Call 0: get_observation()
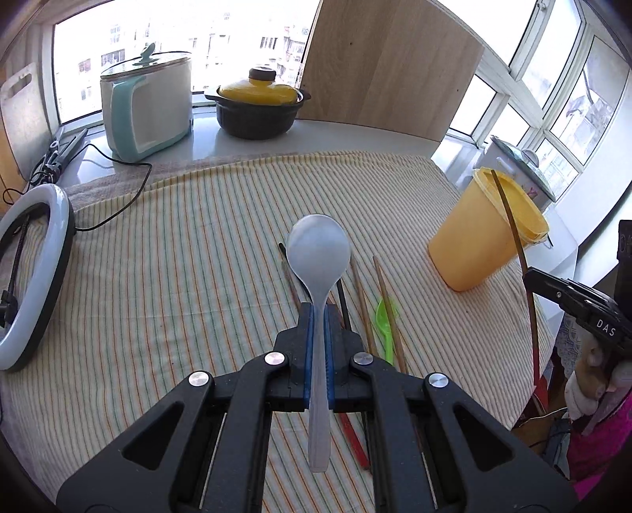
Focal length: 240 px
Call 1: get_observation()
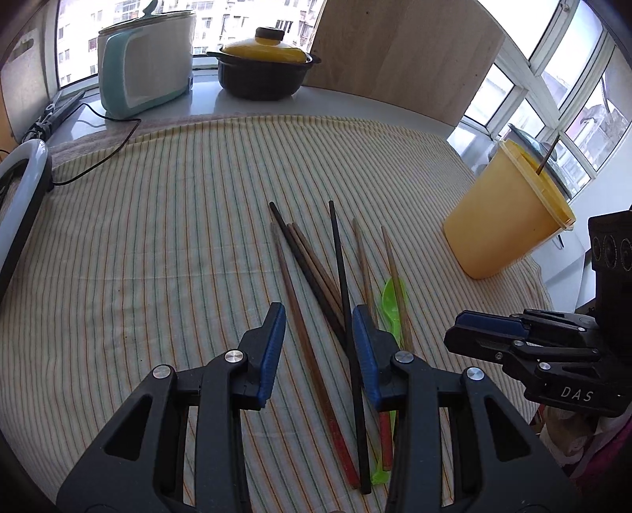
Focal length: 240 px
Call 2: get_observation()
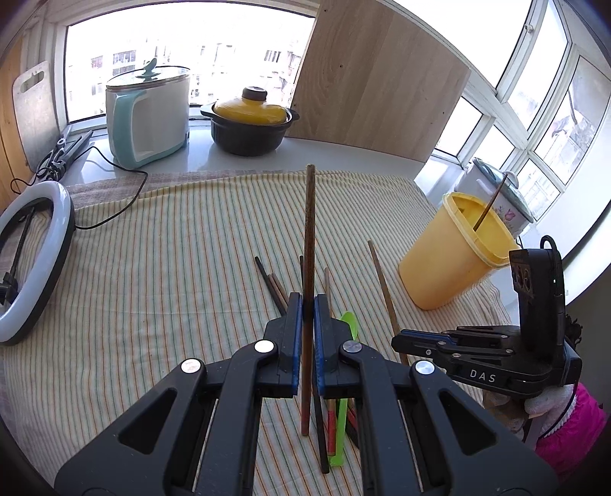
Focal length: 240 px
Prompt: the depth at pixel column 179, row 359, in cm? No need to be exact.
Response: 17

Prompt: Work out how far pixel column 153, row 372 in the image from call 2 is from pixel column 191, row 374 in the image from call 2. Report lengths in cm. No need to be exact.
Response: 16

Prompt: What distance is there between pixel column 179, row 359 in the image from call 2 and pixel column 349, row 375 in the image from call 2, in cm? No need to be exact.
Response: 18

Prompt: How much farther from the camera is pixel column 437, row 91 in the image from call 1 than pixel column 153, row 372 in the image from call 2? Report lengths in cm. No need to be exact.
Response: 35

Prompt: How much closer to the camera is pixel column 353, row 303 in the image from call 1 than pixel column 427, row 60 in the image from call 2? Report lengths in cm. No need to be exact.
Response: 24

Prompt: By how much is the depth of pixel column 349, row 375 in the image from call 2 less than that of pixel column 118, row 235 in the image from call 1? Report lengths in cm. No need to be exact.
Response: 8

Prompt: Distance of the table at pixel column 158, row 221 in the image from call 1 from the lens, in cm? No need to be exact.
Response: 17

